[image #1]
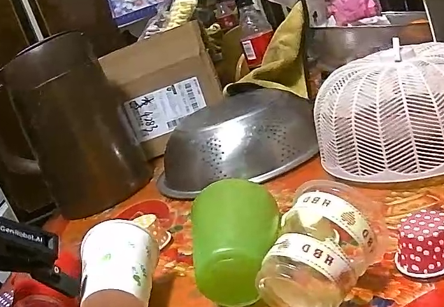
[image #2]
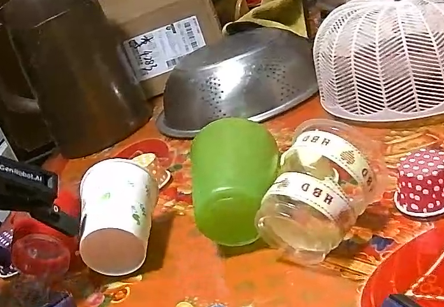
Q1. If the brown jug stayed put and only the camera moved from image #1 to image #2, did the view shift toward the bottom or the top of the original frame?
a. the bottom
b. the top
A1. a

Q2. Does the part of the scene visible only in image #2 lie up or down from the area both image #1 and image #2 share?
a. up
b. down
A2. b

